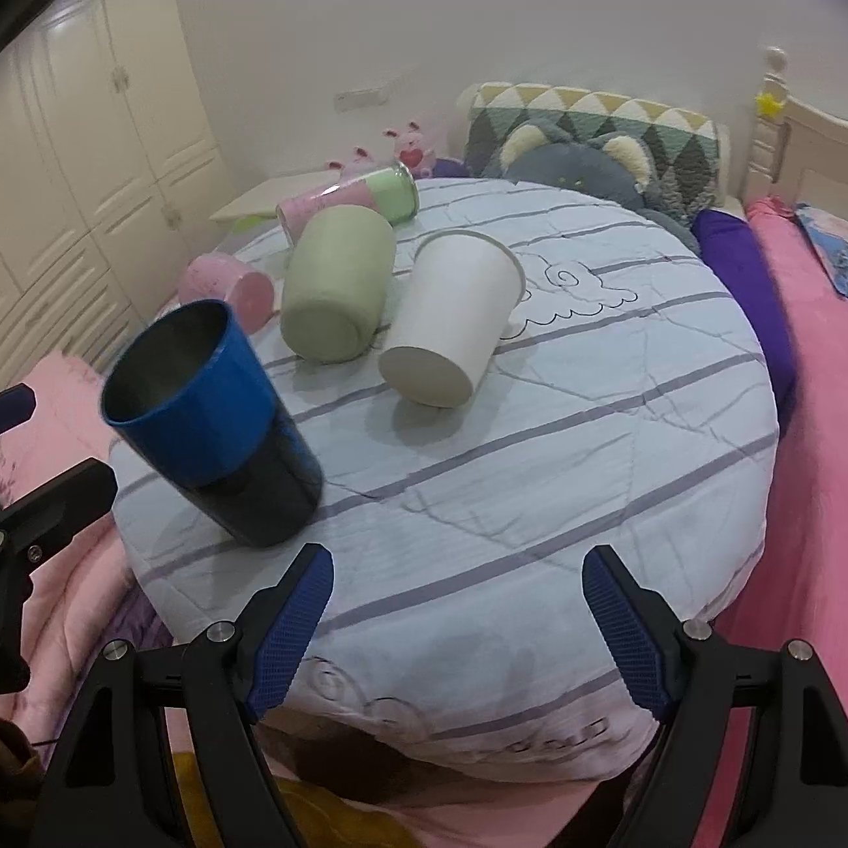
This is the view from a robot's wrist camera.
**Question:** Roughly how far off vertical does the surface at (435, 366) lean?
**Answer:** 3°.

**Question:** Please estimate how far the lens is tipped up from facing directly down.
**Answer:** 38°.

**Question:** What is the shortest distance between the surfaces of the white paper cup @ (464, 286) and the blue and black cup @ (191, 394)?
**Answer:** 5.4 cm.

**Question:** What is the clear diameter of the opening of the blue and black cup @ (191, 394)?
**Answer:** 6.2 cm.

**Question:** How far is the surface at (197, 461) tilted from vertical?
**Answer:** 2°.

